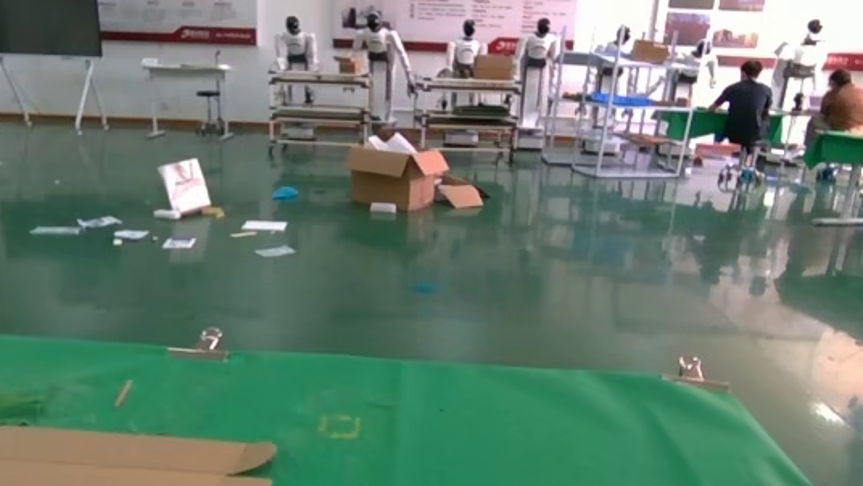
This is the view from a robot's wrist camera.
Prompt: What does the box seen at (x=385, y=177) measure across?
(A) 1.1 feet
(B) 2.4 feet
(C) 1.7 feet
Response: (A)

Prompt: How long is the box seen at (x=385, y=177) from one end to the other?
(A) 0.9 feet
(B) 4.2 feet
(C) 1.9 feet
Response: (C)

Prompt: Estimate the distance from the camera to the box seen at (x=385, y=177).
(A) 14.0 feet
(B) 25.0 feet
(C) 7.9 feet
(D) 4.4 feet
Response: (A)

